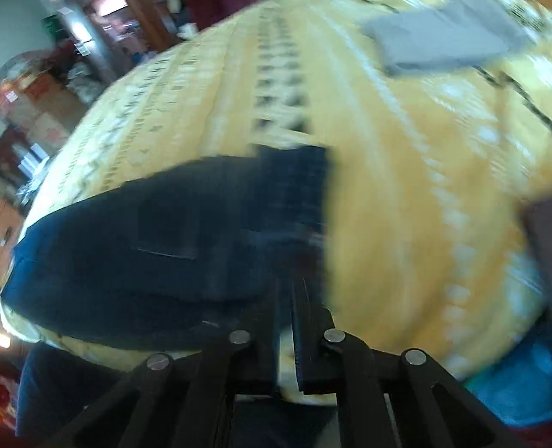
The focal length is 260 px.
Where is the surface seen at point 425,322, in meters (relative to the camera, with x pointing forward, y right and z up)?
(0.180, 0.123, -0.083)

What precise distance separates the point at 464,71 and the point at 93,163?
0.899 m

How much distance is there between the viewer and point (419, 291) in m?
0.193

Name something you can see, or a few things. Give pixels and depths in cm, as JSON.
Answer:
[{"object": "folded grey garment", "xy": [449, 36], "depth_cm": 32.4}, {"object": "cover", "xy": [431, 172], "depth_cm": 24.0}, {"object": "pants", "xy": [162, 241], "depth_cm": 30.1}]

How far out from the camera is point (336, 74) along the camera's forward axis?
0.416 m

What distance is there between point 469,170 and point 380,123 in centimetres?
13.4

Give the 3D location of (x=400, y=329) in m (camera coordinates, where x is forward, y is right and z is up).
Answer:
(0.187, 0.102, -0.088)

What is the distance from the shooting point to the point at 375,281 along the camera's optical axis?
214 millimetres

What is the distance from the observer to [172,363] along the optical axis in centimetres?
6.5

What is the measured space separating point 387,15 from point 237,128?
1.508 feet

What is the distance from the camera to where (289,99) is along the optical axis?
1.374ft

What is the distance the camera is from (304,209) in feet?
0.897

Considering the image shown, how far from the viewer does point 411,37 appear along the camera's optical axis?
0.362 meters

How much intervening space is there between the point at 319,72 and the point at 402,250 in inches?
15.23

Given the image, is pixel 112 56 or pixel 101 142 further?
pixel 112 56

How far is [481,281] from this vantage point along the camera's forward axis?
17.2cm

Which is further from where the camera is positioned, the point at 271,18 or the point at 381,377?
the point at 271,18

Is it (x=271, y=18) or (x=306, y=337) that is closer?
(x=306, y=337)
